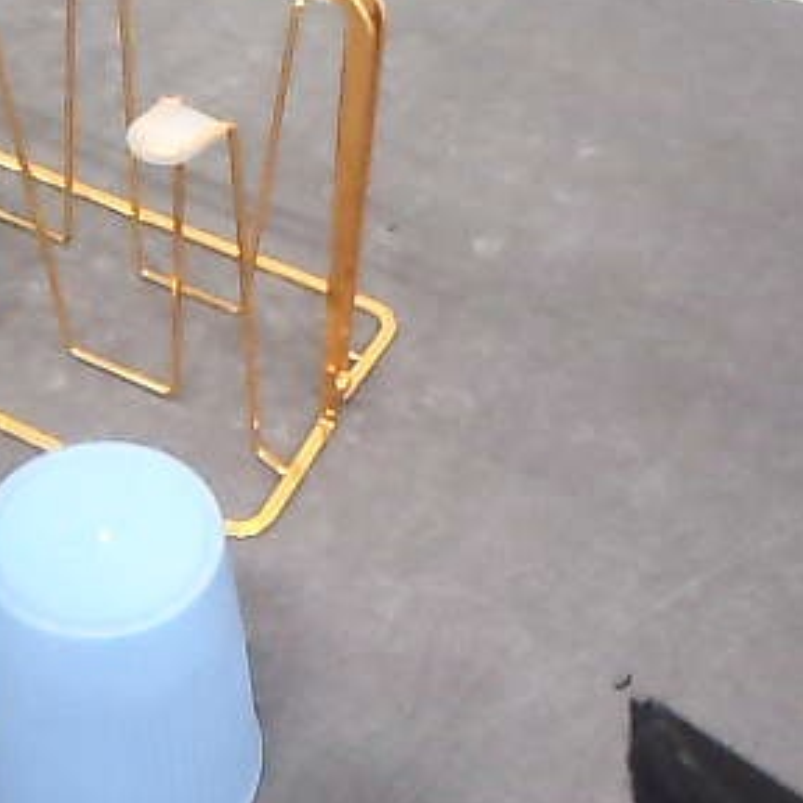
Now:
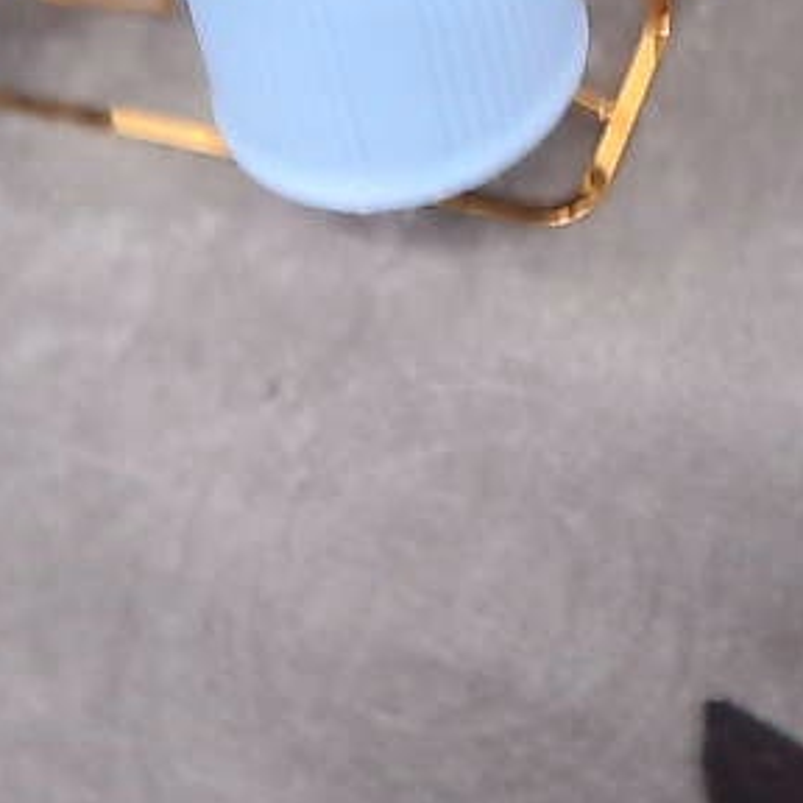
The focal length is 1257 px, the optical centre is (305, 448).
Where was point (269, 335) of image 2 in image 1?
hidden
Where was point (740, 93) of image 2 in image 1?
[369, 478]
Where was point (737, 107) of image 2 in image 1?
[366, 487]
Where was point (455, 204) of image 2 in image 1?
hidden
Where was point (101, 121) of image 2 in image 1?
out of view
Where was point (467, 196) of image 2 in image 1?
hidden
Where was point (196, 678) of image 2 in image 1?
out of view
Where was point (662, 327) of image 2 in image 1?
[291, 623]
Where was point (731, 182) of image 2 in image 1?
[353, 536]
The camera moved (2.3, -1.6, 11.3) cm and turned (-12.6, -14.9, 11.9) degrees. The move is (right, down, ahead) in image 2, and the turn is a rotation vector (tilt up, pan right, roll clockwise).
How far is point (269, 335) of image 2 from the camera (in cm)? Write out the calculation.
Same point in image 1: hidden, so can't triangulate
Estimated depth ≈ 30.4 cm
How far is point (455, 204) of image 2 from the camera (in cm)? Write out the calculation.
Same point in image 1: hidden, so can't triangulate
Estimated depth ≈ 30.6 cm
